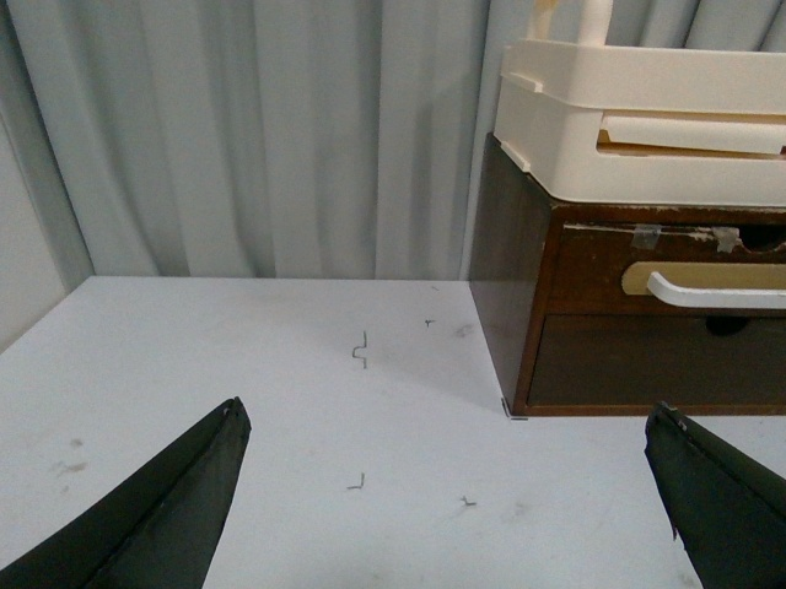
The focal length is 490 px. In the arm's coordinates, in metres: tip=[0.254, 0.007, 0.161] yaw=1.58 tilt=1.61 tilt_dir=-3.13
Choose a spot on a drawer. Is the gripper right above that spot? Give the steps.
Drawer: pixel (598, 361)
Where the gripper would land: below the image
Offset right in the image ≈ 0.182 m
Offset up in the image ≈ 0.276 m
Image right, in the arm's axes = (cos(yaw), sin(yaw)) = (cos(1.58), sin(1.58)) = (-0.009, 1.000)
Image up, in the arm's axes = (-sin(yaw), cos(yaw)) = (-1.000, -0.009)
Move = offset right × image right + offset up × image up = 0.182 × (-0.009, 1.000) + 0.276 × (-1.000, -0.009) = (-0.278, 0.180) m
Goal = tip + move = (0.254, 0.007) + (-0.278, 0.180) = (-0.024, 0.187) m
Length of the move = √((-0.278)² + 0.180²) = 0.331 m
Lined up (within 0.02 m)? 0.331 ≥ 0.02, so no
